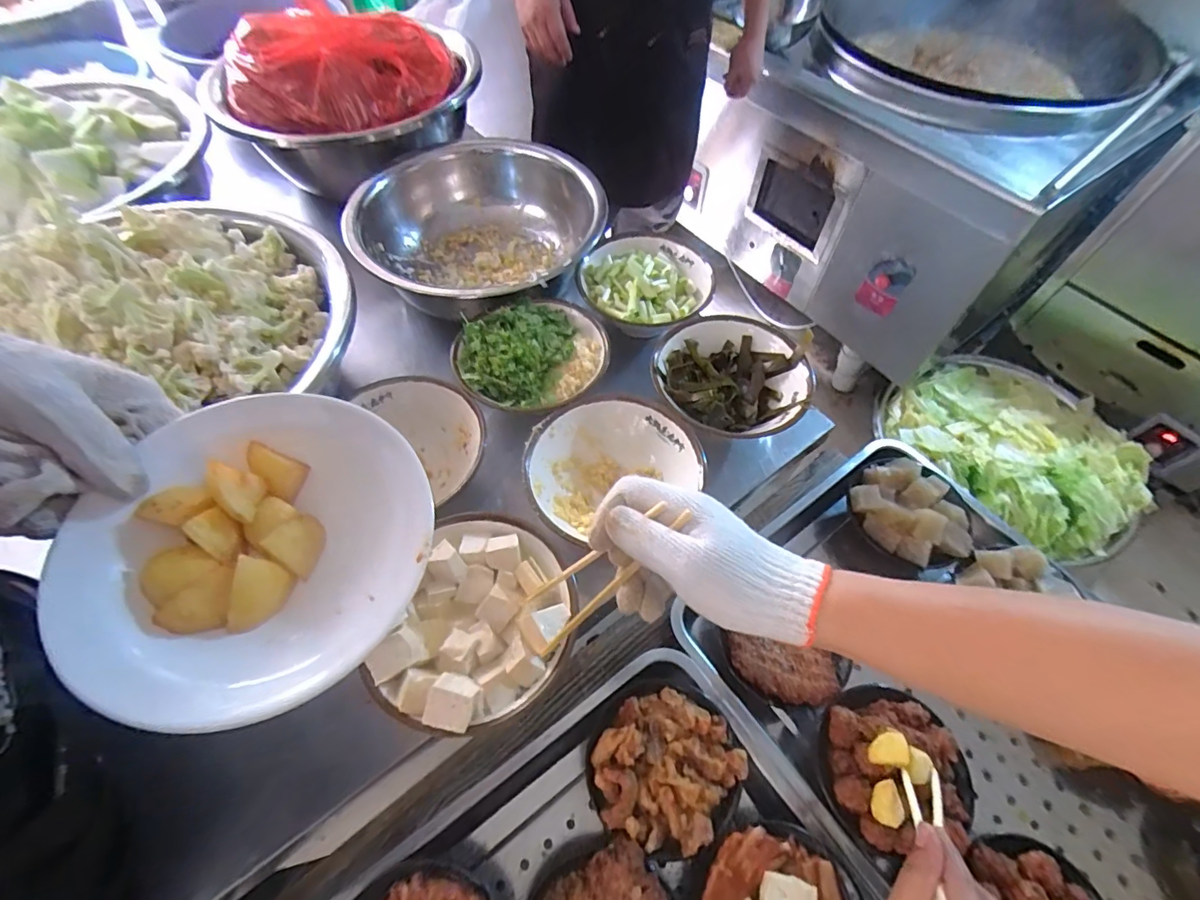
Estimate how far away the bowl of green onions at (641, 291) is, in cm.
70.5
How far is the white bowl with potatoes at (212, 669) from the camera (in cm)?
27.3
